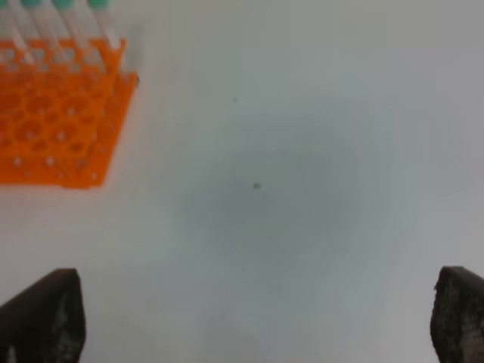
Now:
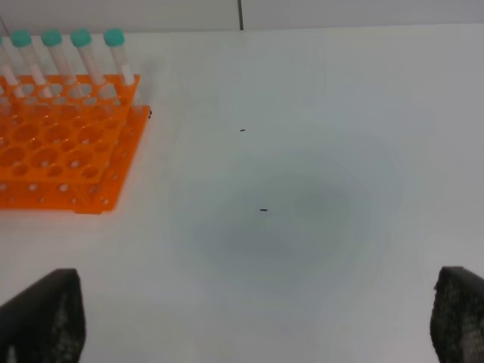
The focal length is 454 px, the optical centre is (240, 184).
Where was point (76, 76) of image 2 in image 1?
[59, 41]
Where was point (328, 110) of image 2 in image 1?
[324, 77]
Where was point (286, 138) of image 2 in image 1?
[281, 107]
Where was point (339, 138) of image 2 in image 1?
[336, 106]
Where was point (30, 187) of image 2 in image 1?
[15, 162]
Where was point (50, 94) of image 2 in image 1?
[32, 61]
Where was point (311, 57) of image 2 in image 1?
[307, 19]
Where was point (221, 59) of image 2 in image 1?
[212, 20]
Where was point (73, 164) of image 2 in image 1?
[59, 136]
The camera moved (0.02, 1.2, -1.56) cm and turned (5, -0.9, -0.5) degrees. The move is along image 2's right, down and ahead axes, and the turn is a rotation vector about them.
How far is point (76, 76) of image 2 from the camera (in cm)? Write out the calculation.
Match in image 1: (59, 41)
Lens distortion: small
Without the rotation = (59, 41) rotated by (-5, 0.9, 0.5) degrees = (72, 83)
Parallax in y = 83 - 76 = 7 px, too small to triangulate
Depth ~ 56.3 cm
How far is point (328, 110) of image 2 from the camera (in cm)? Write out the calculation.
Match in image 1: (324, 77)
Lens distortion: small
Without the rotation = (324, 77) rotated by (-5, 0.9, 0.5) degrees = (331, 119)
Parallax in y = 119 - 110 = 9 px, too small to triangulate
Depth ~ 56.8 cm
